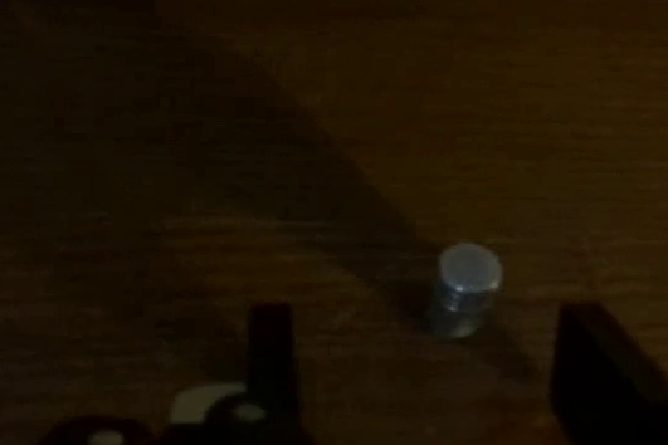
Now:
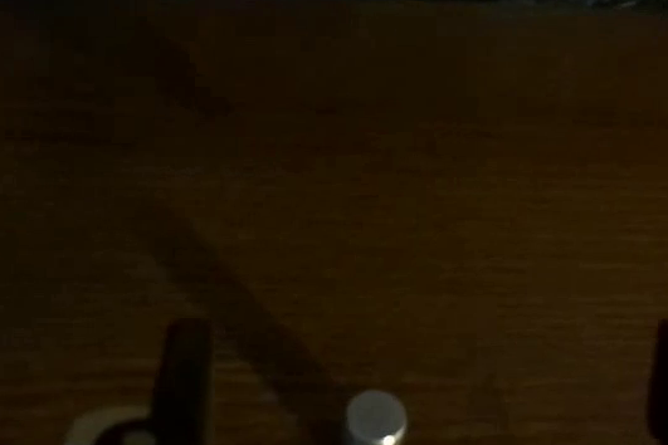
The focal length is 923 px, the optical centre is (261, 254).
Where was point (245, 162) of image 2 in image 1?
[309, 27]
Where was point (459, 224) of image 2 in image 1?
[533, 90]
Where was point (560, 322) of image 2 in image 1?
[641, 186]
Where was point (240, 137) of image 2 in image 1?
[302, 2]
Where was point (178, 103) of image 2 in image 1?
out of view
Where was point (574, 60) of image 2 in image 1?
out of view
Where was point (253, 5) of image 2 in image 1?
out of view
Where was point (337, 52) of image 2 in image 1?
out of view
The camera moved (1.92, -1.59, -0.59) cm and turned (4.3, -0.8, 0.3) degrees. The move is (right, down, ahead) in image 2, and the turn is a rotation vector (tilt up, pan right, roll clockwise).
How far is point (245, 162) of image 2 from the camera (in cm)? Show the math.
Same point in image 1: (309, 27)
Lens distortion: small
With the camera's turn undone = (309, 27) rotated by (-4.3, 0.8, -0.3) degrees = (320, 99)
Shift in x = 320 - 245 = 75 px
Pixels from centre = 320 - 261 = 59 px
Depth = (focal length · move right - pixels from centre · move ahead) / shift = (923 · 1.92 - 59 · (-0.59)) / 75 = (1772.16 - (-34.81)) / 75 = 1806.97 / 75 = 24.1 cm
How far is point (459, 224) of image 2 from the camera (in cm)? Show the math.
Same point in image 1: (533, 90)
Lens distortion: small
With the camera's turn undone = (533, 90) rotated by (-4.3, 0.8, -0.3) degrees = (543, 159)
Shift in x = 543 - 459 = 84 px
Pixels from centre = 543 - 261 = 282 px
Depth = (focal length · move right - pixels from centre · move ahead) / shift = (923 · 1.92 - 282 · (-0.59)) / 84 = (1772.16 - (-166.38)) / 84 = 1938.54 / 84 = 23.1 cm
